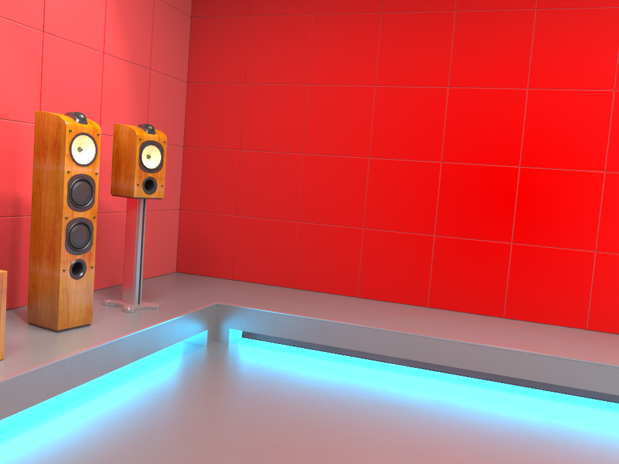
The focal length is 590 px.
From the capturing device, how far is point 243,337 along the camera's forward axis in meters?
3.87

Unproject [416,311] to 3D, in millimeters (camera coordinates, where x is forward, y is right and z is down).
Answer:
(3917, 711, 526)

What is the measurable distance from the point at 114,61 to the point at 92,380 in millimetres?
2016

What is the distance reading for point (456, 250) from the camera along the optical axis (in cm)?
398

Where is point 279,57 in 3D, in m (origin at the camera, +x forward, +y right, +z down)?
(4.31, -0.22, -1.29)

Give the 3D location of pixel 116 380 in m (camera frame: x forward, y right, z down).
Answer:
(2.92, -0.96, 0.74)

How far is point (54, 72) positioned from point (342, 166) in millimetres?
1953

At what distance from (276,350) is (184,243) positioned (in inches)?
57.0

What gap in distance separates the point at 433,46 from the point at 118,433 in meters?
3.06

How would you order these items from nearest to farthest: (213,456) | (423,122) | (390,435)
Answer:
(213,456)
(390,435)
(423,122)

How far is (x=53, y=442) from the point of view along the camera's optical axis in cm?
222

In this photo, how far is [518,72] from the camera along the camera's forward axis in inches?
149

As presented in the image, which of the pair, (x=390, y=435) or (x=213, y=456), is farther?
(x=390, y=435)

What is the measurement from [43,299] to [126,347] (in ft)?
1.50

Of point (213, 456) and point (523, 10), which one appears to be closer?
point (213, 456)

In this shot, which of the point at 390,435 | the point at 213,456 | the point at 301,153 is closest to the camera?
the point at 213,456

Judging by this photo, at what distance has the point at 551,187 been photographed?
3768 mm

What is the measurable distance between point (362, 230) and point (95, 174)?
6.44 feet

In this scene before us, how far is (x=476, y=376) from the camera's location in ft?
11.2

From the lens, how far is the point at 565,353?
3.13 meters

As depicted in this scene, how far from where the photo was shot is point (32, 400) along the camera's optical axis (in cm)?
228

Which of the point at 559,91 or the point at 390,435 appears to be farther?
the point at 559,91

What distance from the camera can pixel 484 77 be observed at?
152 inches
